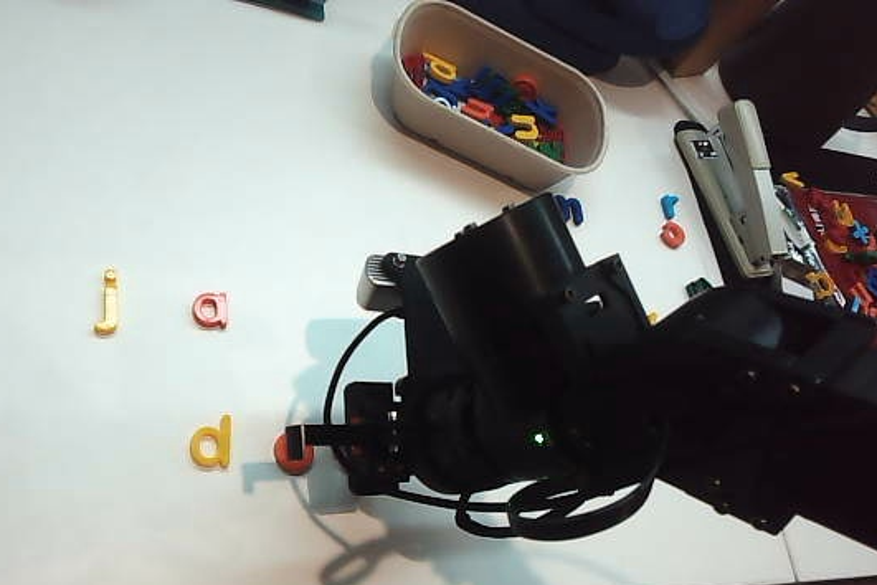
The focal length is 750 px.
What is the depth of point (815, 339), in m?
0.24
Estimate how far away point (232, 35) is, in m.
0.57
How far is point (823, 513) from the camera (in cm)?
21.6
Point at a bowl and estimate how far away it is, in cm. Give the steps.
Location: (575, 157)
Edges: (394, 50), (602, 154)
Size in the image = √((602 − 394)² + (154 − 50)²) = 233 px
Actual size ≈ 18.6 cm
Distance from the camera = focal length × actual size / size in the image = 750 × 18.6 / 233 = 59.9 cm
